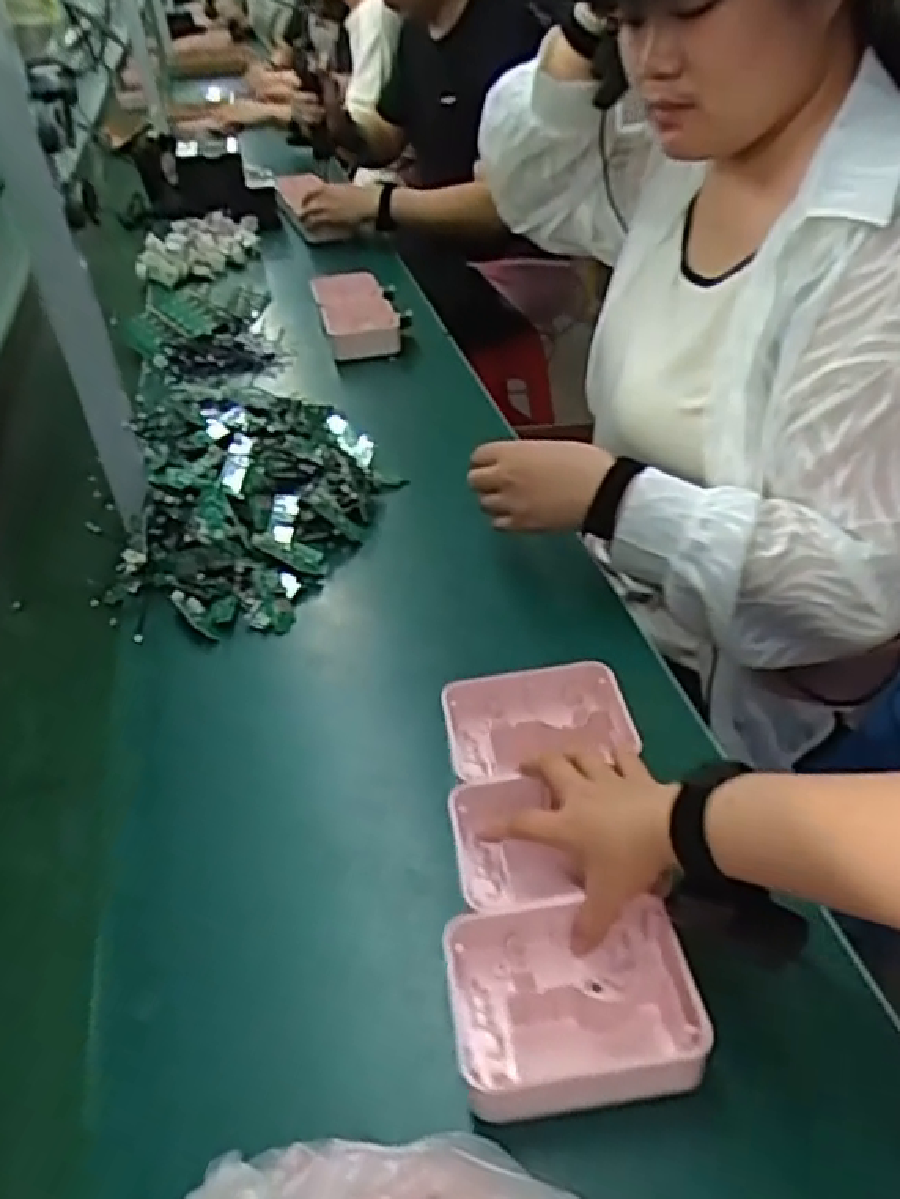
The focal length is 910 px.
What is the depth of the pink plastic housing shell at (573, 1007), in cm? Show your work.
Opposite edges: (455, 1048), (705, 1006)
Physical size ≈ 14.0 cm
Size in the image = √((705 − 455)² + (1048 − 1006)²) = 254 px
Distance = focal length × physical size / size in the image = 910 × 14.0 / 254 = 50.2 cm
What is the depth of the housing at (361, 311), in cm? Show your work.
Opposite edges: (319, 317), (400, 317)
Physical size ≈ 11.7 cm
Size in the image = 400 − 319 = 81 px
Distance = focal length × physical size / size in the image = 910 × 11.7 / 81 = 131.4 cm
